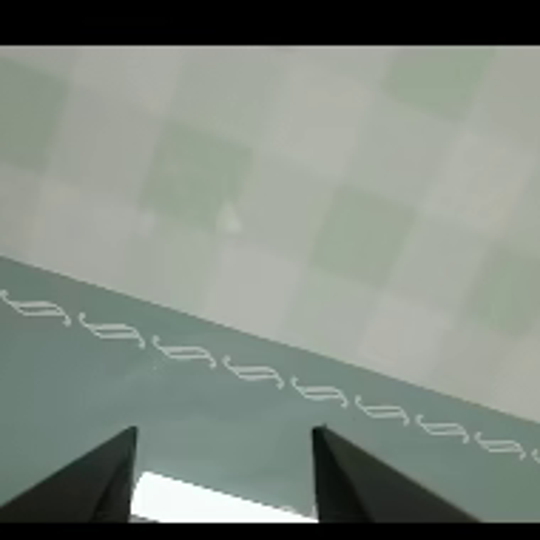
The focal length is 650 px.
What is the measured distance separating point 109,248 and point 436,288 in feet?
0.508

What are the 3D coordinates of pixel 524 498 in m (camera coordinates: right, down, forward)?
(0.140, 0.127, 0.364)

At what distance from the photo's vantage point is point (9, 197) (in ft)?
0.903

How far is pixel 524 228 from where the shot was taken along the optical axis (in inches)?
12.44

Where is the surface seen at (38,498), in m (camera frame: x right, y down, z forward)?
(-0.050, 0.049, 0.134)

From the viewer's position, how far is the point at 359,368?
1.068ft

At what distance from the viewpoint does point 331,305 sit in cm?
31.3

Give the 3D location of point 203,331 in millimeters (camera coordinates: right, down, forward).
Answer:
(-32, 29, 308)

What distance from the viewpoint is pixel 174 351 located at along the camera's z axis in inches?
12.14

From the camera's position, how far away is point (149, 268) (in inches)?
11.59

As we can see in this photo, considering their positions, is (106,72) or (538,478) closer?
(106,72)

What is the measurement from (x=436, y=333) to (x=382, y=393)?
4.0 centimetres

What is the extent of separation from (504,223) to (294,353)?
11.5 cm

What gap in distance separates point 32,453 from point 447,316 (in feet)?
0.708

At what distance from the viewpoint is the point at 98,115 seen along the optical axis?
0.271m

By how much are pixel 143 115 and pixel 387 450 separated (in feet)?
0.683

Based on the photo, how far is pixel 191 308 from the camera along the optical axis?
11.95 inches

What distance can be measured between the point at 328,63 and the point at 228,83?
0.042m

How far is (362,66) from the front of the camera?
28.3 centimetres
